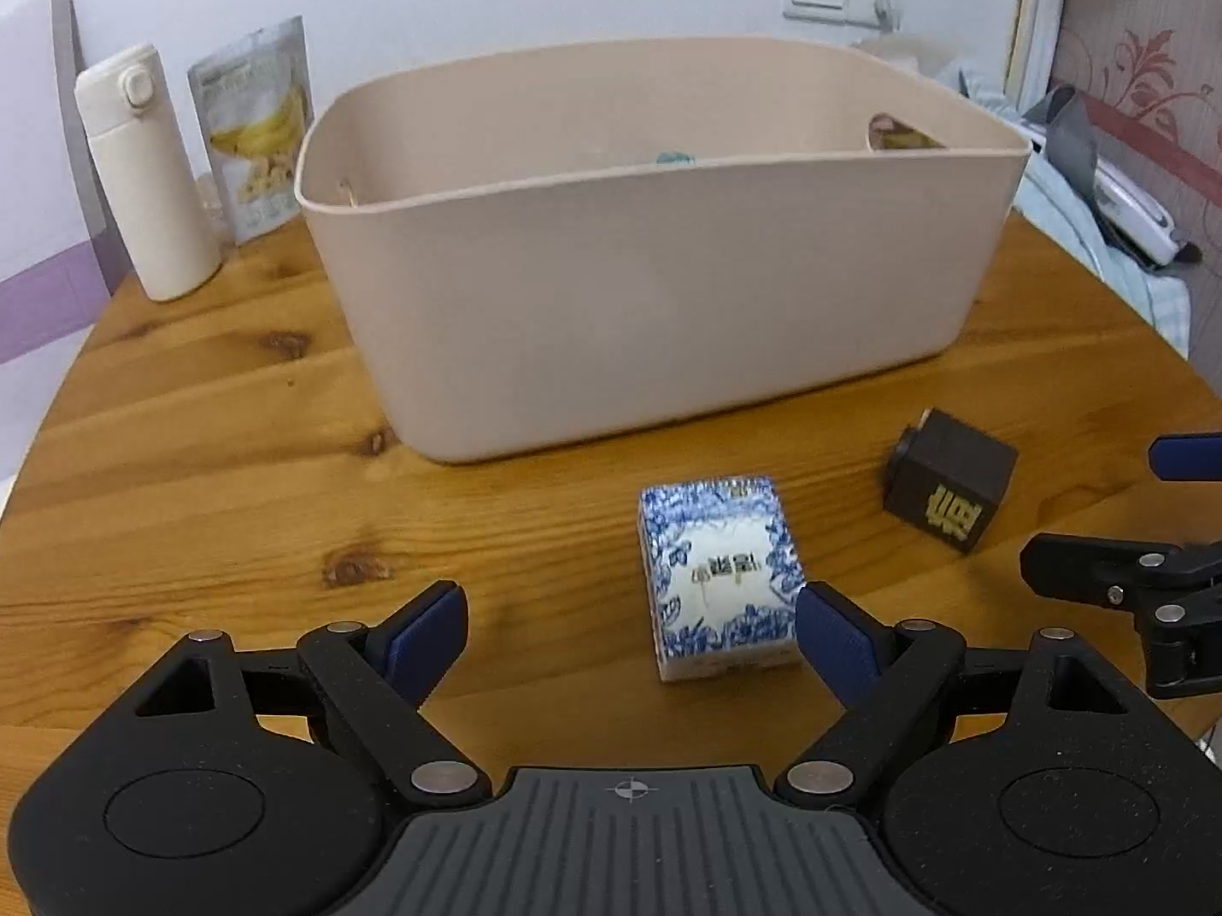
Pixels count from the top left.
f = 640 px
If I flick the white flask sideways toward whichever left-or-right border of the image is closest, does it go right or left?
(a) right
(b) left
(b) left
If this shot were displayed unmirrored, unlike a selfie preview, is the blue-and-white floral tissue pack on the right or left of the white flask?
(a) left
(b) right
(b) right
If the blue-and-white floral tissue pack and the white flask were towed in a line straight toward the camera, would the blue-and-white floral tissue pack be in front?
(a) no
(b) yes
(b) yes
